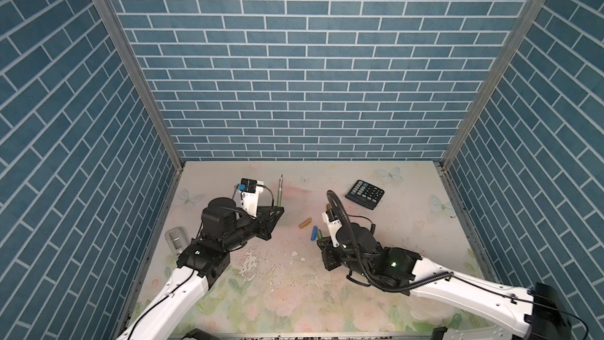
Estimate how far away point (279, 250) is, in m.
0.972
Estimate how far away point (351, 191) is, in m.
1.116
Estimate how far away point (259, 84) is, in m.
0.985
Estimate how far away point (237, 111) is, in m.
1.063
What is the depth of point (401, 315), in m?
0.837
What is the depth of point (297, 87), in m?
0.995
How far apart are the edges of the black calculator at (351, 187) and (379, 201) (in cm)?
12.1
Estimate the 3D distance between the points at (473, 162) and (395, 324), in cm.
68.9
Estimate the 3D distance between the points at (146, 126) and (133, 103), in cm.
9.4
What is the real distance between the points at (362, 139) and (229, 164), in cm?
58.3
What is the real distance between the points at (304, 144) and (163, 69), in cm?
58.1
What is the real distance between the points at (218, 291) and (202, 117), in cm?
65.0
